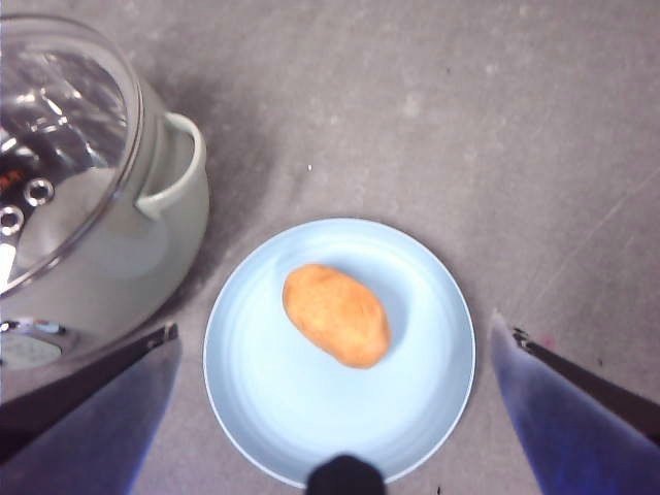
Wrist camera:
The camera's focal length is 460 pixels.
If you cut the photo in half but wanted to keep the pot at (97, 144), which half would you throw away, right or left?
right

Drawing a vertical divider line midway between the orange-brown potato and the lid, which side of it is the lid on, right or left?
left

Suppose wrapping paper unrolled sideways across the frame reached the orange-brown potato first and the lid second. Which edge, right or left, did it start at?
right

